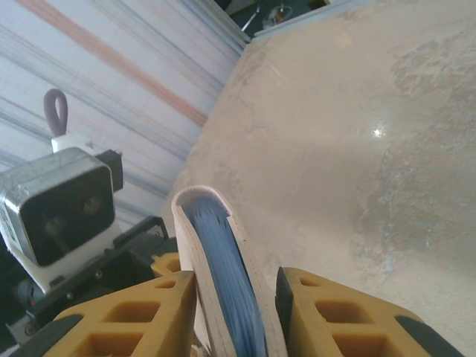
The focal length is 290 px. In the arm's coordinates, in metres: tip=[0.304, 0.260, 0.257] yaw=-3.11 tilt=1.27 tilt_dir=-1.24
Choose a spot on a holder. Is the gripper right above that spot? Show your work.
Holder: pixel (249, 260)
Going straight down, the gripper lands at: (238, 282)
Error right in the picture ≈ 0.009 m
Error up in the picture ≈ 0.004 m
Picture right, in the arm's axes = (cos(yaw), sin(yaw)) = (cos(-3.11), sin(-3.11)) = (-1.000, -0.032)
Picture up, in the arm's axes = (-sin(yaw), cos(yaw)) = (0.032, -1.000)
Move = error right × picture right + error up × picture up = 0.009 × (-1.000, -0.032) + 0.004 × (0.032, -1.000) = (-0.009, -0.004) m
Goal = tip + move = (0.304, 0.260) + (-0.009, -0.004) = (0.295, 0.256) m
Length of the move = √((-0.009)² + (-0.004)²) = 0.010 m
Lined up (within 0.02 m)? 0.010 < 0.02, so yes
